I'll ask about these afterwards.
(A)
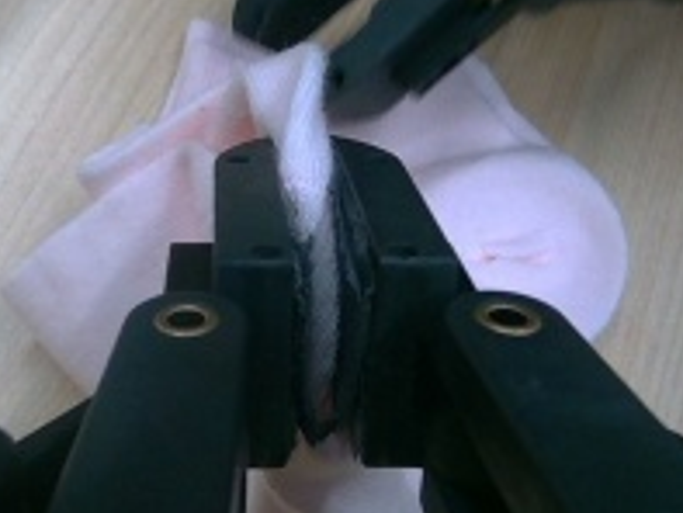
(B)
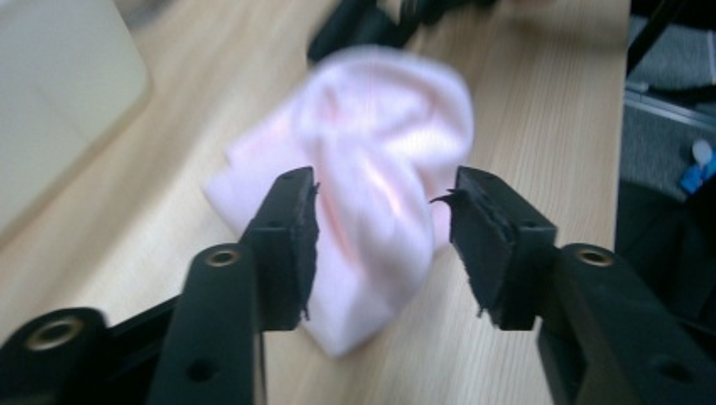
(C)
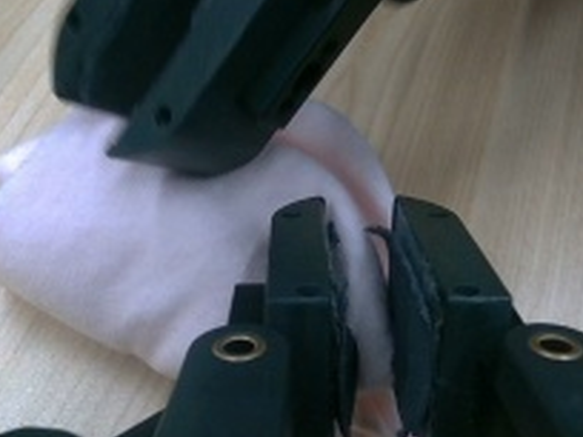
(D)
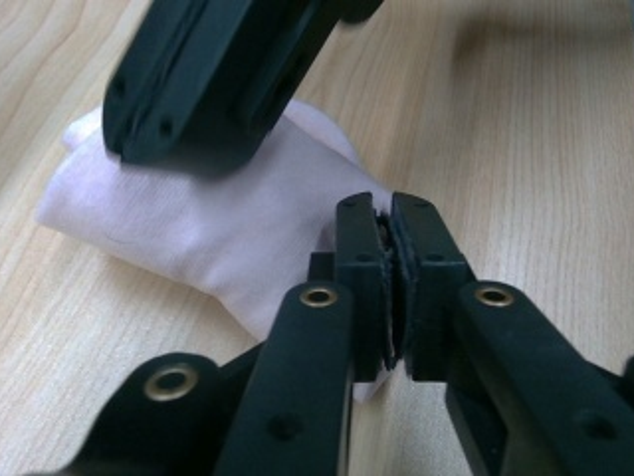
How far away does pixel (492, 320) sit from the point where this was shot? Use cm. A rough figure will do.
6 centimetres
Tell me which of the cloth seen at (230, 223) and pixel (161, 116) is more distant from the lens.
the cloth seen at (230, 223)
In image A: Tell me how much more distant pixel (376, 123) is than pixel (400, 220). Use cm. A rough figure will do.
8 centimetres
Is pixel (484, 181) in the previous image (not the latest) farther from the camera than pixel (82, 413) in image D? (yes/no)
yes
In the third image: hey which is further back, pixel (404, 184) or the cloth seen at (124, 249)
pixel (404, 184)
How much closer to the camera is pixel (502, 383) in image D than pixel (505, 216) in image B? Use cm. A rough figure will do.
3 centimetres
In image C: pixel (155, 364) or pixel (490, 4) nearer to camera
pixel (155, 364)
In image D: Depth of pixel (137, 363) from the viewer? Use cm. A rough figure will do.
12 centimetres
